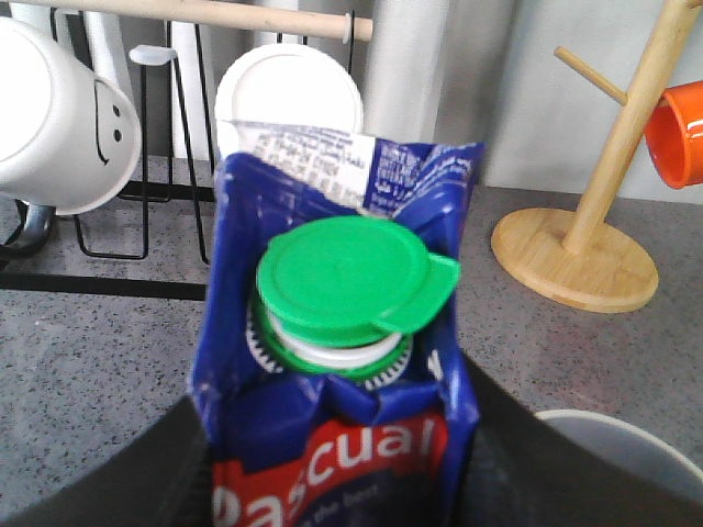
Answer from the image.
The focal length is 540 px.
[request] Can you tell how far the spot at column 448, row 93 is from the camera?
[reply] 0.512 meters
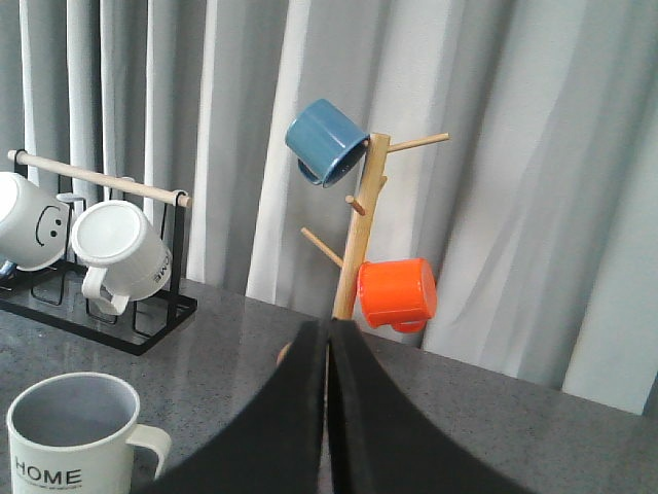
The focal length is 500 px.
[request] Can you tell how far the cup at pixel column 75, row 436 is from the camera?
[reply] 0.388 meters
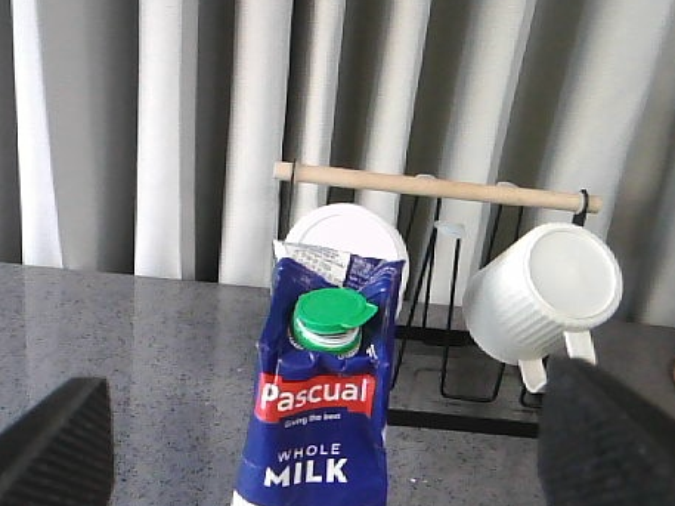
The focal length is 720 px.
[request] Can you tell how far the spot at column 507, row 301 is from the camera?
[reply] 0.493 meters
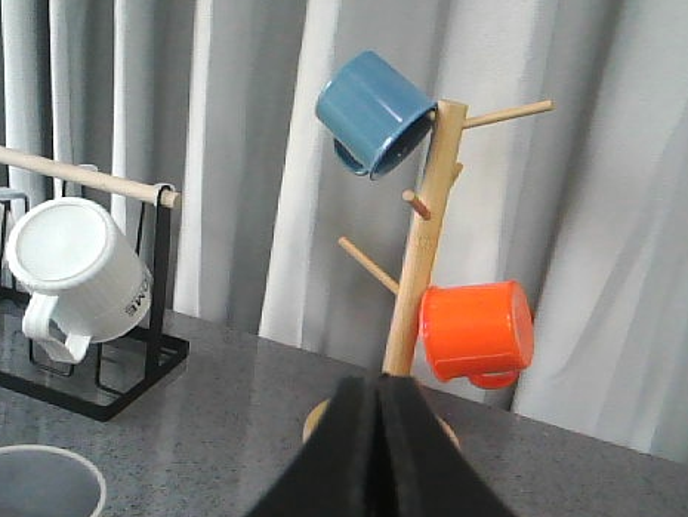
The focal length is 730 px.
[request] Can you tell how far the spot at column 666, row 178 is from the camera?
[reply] 0.579 meters
